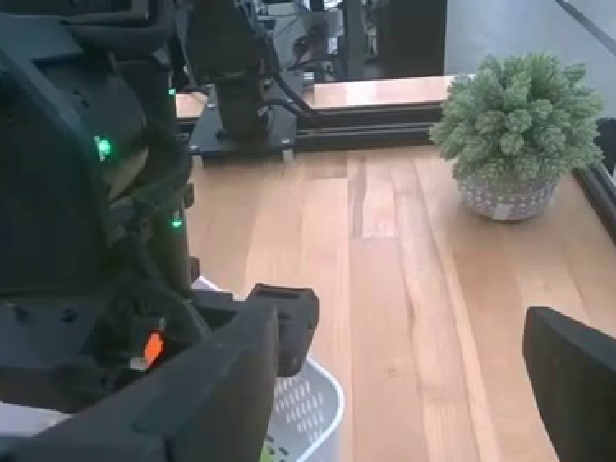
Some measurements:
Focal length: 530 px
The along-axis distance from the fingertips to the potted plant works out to 0.349 meters.
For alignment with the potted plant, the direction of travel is right.
